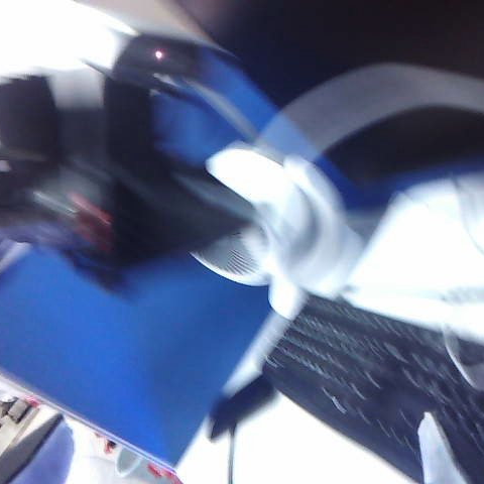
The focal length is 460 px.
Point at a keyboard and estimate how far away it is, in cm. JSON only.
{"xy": [365, 370], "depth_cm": 51.8}
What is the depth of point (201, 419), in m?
0.802
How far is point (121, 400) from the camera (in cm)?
75.3
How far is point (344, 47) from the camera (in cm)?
38.2
